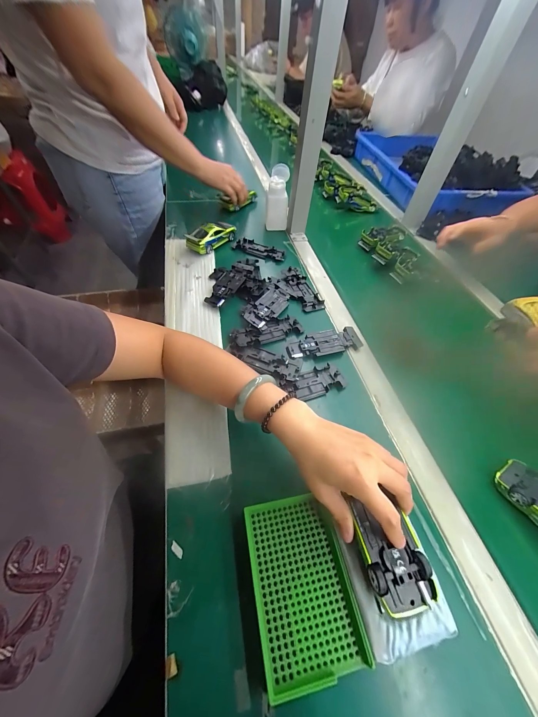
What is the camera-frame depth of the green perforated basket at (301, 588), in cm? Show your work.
Opposite edges: (281, 499), (323, 689)
Physical span parallel to the image plane: about 19.3 cm
Apparent span = sqrt((323 - 281)^2 + (689 - 499)^2) = 195 px
Focal length: about 260 px
Distance from the camera = focal length * physical span / apparent span = 260 * 19.3 / 195 = 25.7 cm
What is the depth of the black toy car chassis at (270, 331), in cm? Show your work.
Opposite edges: (229, 343), (300, 324)
Physical span parallel to the image plane: about 13.0 cm
Apparent span = sqrt((300 - 229)^2 + (343 - 324)^2) = 73 px
Distance from the camera = focal length * physical span / apparent span = 260 * 13.0 / 73 = 46.3 cm
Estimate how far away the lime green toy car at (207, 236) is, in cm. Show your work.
Opposite edges: (188, 248), (232, 225)
Physical span parallel to the image plane: about 11.5 cm
Apparent span = sqrt((232 - 188)^2 + (248 - 225)^2) = 50 px
Distance from the camera = focal length * physical span / apparent span = 260 * 11.5 / 50 = 59.8 cm
